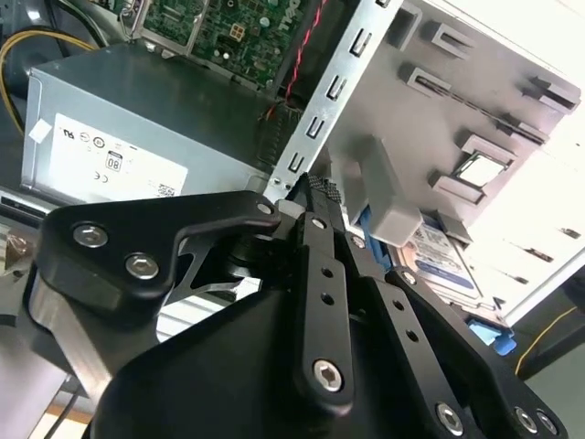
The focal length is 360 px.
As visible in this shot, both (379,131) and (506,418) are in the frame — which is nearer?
(506,418)

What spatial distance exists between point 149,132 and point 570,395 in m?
2.11

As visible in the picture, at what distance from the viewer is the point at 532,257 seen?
436 mm

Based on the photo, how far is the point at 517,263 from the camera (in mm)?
442

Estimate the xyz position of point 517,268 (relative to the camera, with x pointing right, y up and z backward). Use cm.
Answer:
(28.2, -6.3, -44.6)

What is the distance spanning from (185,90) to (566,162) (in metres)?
0.38

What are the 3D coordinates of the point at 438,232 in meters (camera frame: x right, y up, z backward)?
(0.149, -0.015, -0.367)

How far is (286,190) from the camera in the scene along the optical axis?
0.674ft

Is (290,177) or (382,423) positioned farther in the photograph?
(290,177)

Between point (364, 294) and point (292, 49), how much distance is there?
0.13 meters

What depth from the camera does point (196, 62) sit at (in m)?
0.31

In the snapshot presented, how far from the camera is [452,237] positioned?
1.227 ft

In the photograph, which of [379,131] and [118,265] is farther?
[379,131]

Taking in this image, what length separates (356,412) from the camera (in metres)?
0.07

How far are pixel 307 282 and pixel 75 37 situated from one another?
319 millimetres

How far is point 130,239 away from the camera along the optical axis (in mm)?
77

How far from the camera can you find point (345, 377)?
65 millimetres

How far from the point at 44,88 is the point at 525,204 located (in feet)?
1.46

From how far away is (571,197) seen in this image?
0.39 metres

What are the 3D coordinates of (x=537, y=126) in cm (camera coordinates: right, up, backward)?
(23.5, 8.7, -34.2)

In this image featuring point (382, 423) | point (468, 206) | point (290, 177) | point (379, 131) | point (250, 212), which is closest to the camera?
point (382, 423)

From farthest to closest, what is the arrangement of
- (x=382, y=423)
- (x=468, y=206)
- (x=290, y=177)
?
(x=468, y=206)
(x=290, y=177)
(x=382, y=423)
